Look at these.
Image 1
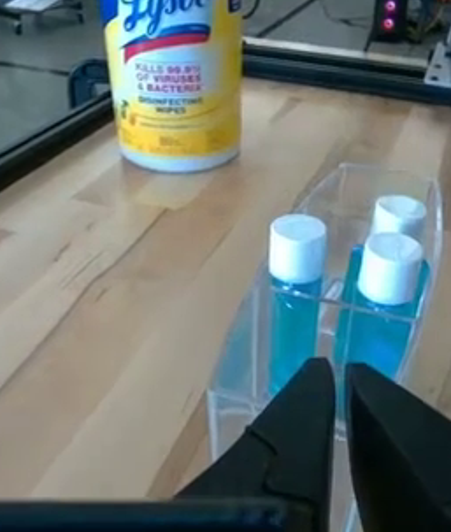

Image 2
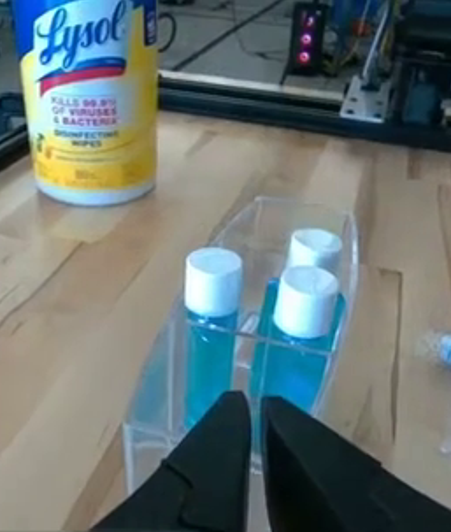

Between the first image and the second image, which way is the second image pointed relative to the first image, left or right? right
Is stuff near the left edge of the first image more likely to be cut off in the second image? yes
